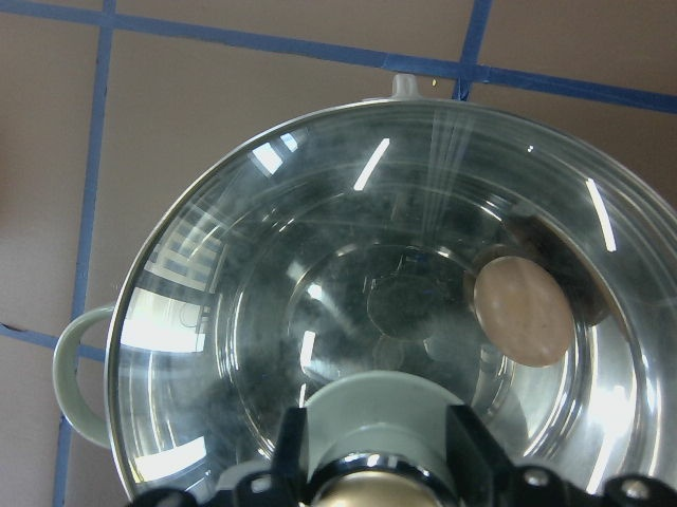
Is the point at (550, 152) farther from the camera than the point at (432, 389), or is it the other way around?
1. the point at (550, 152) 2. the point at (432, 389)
1
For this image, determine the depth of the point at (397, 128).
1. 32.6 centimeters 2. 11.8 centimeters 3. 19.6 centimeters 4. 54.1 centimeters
3
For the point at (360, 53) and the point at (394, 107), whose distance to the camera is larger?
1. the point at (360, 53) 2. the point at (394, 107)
1
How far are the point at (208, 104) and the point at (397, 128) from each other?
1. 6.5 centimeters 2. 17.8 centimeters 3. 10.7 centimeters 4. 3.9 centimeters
2
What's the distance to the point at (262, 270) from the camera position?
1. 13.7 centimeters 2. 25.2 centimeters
2
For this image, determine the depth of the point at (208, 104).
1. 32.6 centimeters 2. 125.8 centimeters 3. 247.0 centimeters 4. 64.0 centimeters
1
